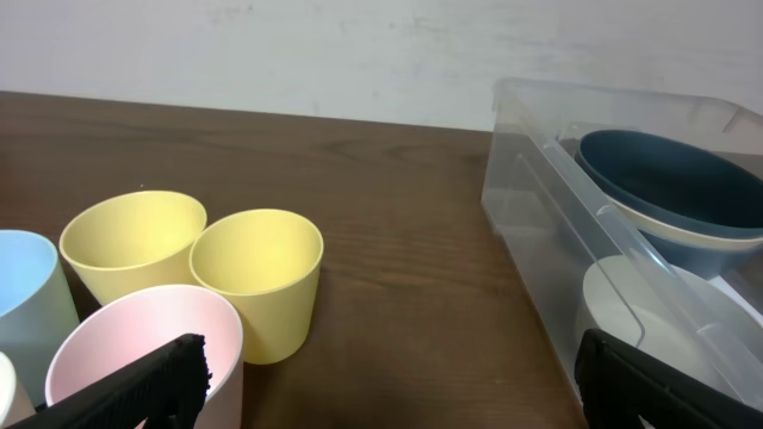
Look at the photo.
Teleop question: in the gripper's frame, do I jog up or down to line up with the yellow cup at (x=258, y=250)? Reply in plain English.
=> For pointing at the yellow cup at (x=258, y=250), the required vertical shift in the gripper's frame is down.
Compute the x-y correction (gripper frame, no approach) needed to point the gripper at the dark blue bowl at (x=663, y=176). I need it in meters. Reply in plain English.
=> Aligning the claw with the dark blue bowl at (x=663, y=176) in gripper coordinates takes 0.295 meters to the right and 0.070 meters down.
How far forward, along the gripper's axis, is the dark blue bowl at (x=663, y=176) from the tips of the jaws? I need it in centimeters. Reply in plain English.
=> Only counting the approach direction, the dark blue bowl at (x=663, y=176) is forward of the fingertip plane by 31.3 centimeters.
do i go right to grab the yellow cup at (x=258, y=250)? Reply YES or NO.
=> NO
